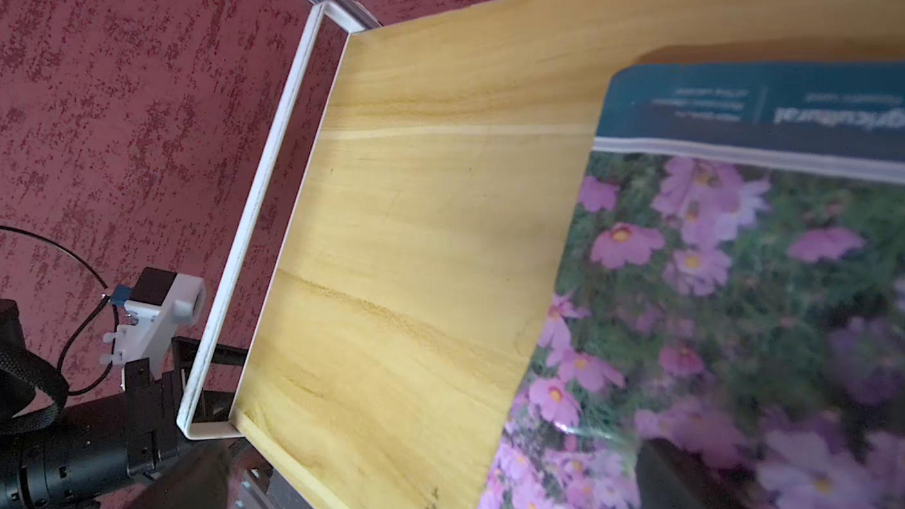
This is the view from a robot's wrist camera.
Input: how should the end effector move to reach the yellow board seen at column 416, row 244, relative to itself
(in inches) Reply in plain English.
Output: 0.2 inches to the left, 0.3 inches up and 3.2 inches forward, gripper frame.
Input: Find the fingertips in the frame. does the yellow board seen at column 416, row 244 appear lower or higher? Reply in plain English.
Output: The yellow board seen at column 416, row 244 is higher in the frame.
